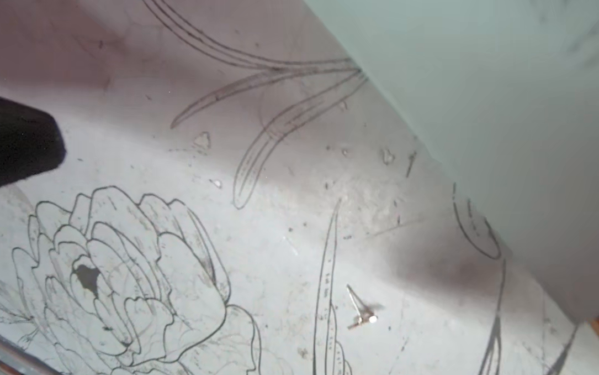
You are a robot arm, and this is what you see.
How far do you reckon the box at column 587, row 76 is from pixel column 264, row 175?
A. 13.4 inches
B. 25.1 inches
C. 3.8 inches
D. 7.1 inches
C
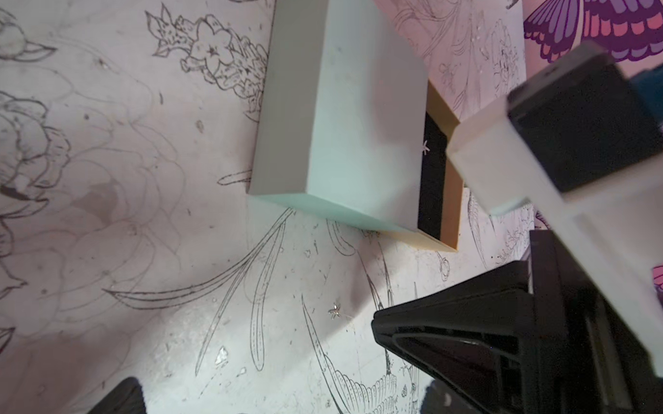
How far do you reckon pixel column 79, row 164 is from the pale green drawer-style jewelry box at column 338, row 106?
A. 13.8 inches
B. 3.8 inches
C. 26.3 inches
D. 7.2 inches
B
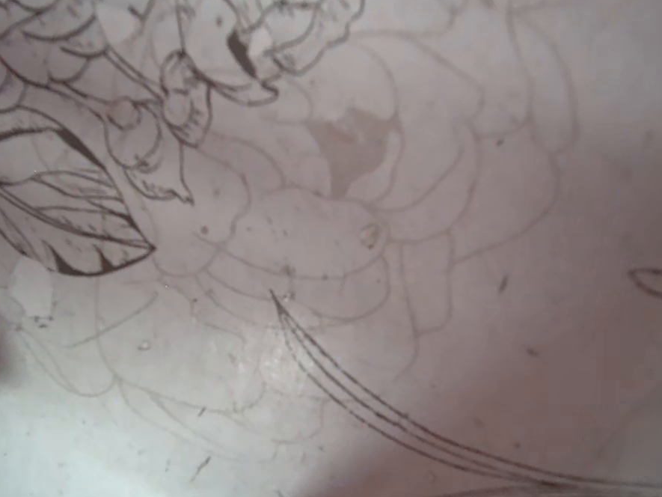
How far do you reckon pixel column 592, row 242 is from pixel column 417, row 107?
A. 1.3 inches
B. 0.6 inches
A
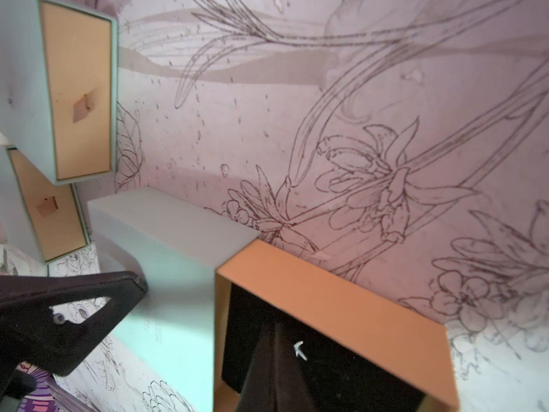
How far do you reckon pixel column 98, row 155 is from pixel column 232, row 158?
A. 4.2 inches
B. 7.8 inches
A
